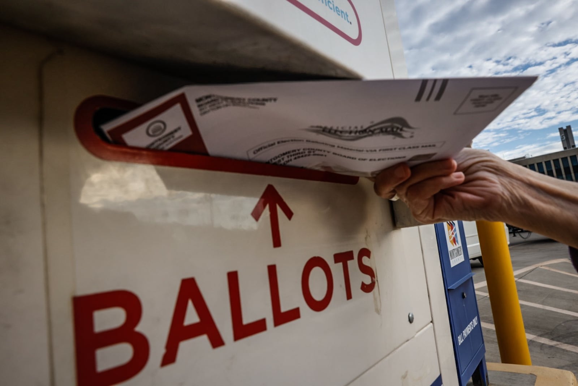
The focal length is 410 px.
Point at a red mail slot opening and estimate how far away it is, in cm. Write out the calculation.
Location: (164, 158)
Edge pixels: (74, 123), (354, 183)
Apparent size = √((354 − 74)² + (183 − 123)²) = 286 px
True size ≈ 20.0 cm
Depth = focal length × true size / apparent size = 410 × 20.0 / 286 = 28.7 cm
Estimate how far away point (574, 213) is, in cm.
43.8
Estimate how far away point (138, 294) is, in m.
0.271
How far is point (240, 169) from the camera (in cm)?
34.4
